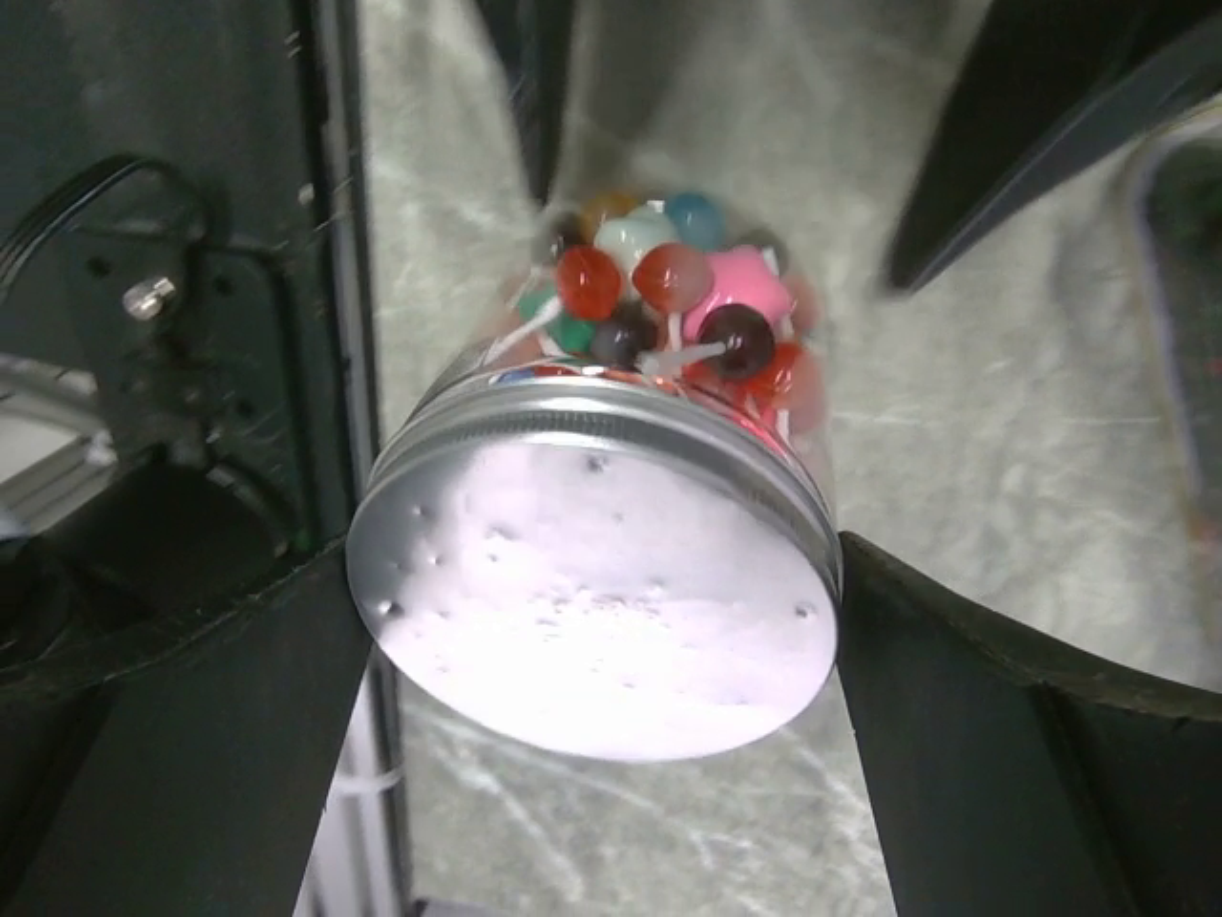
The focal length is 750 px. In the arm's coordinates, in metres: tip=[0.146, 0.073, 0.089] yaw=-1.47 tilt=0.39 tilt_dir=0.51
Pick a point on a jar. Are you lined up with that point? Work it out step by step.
Jar: pixel (596, 549)
Going straight down, the gripper lands at: (599, 547)
Gap right in the picture ≈ 0.006 m
Gap up in the picture ≈ 0.021 m
Picture right, in the arm's axes = (cos(yaw), sin(yaw)) = (cos(-1.47), sin(-1.47)) = (0.101, -0.995)
Picture up, in the arm's axes = (-sin(yaw), cos(yaw)) = (0.995, 0.101)
Move = gap right × picture right + gap up × picture up = 0.006 × (0.101, -0.995) + 0.021 × (0.995, 0.101) = (0.022, -0.004) m
Goal = tip + move = (0.146, 0.073) + (0.022, -0.004) = (0.168, 0.069) m
Distance to move = √(0.022² + (-0.004)²) = 0.022 m
Lined up (within 0.02 m)? 0.022 ≥ 0.02, so no
